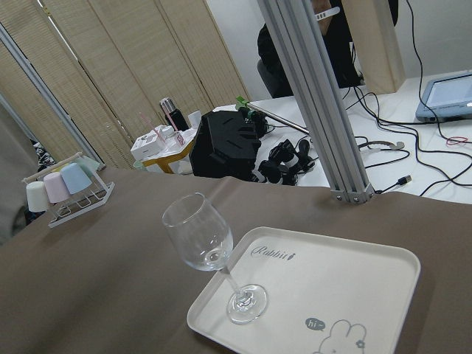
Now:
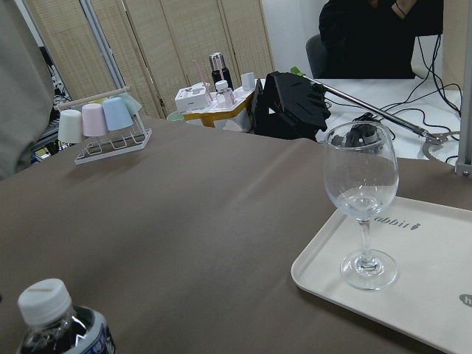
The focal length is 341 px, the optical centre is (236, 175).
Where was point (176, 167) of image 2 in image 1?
[127, 219]
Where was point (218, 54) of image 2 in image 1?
[166, 99]
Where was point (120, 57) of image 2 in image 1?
[88, 112]
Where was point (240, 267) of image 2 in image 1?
[156, 315]
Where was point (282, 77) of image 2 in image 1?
[215, 117]
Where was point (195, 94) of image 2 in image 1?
[147, 142]
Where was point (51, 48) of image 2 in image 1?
[25, 118]
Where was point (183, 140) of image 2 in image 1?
[137, 190]
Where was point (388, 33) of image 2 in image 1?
hidden
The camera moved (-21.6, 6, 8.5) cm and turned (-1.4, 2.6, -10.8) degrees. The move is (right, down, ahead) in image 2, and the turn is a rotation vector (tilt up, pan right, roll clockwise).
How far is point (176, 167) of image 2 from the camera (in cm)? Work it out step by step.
In image 1: (127, 219)
Lens distortion: small
With the camera's turn undone = (127, 219) rotated by (1.4, -2.6, 10.8) degrees = (104, 188)
Disparity in x = 104 - 176 = -72 px
Pixels from centre = 104 - 236 = -132 px
Depth = (focal length × move right - pixels from centre × move ahead) / disparity = (341 × (-21.6) - (-132) × 8.5) / (-72) = (-7365.6 - (-1122)) / (-72) = -6243.6 / (-72) = 86.7 cm
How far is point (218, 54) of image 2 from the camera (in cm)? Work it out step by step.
In image 1: (166, 99)
Lens distortion: small
With the camera's turn undone = (166, 99) rotated by (1.4, -2.6, 10.8) degrees = (166, 76)
Disparity in x = 166 - 218 = -52 px
Pixels from centre = 166 - 236 = -70 px
Depth = (focal length × move right - pixels from centre × move ahead) / disparity = (341 × (-21.6) - (-70) × 8.5) / (-52) = (-7365.6 - (-595)) / (-52) = -6770.6 / (-52) = 130.2 cm
